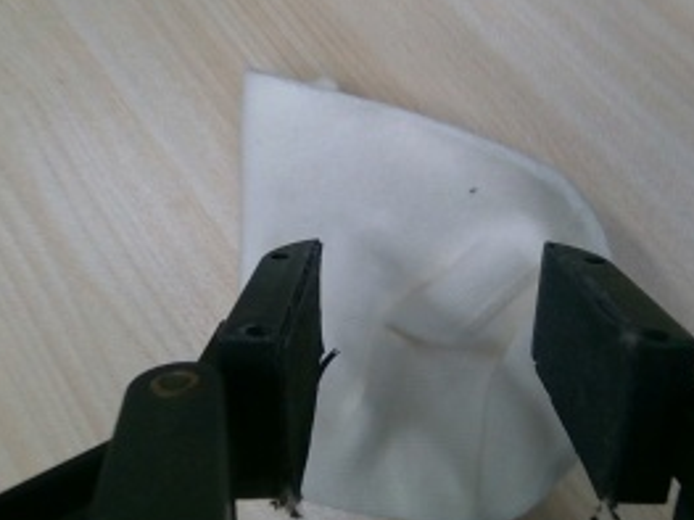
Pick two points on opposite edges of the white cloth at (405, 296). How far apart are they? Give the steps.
Actual size ≈ 7.9 cm
Opposite edges: (373, 512), (432, 123)
Size in pixels = √((432 − 373)² + (512 − 123)²) = 393 px
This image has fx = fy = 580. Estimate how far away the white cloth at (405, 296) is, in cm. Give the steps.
Distance = focal length × actual size / size in pixels = 580 × 7.9 / 393 = 11.7 cm
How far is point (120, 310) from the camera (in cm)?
14.6
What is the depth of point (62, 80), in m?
0.156
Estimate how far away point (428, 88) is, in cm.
14.2
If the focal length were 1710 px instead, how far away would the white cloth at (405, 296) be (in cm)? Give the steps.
Distance = focal length × actual size / size in pixels = 1710 × 7.9 / 393 = 34.4 cm
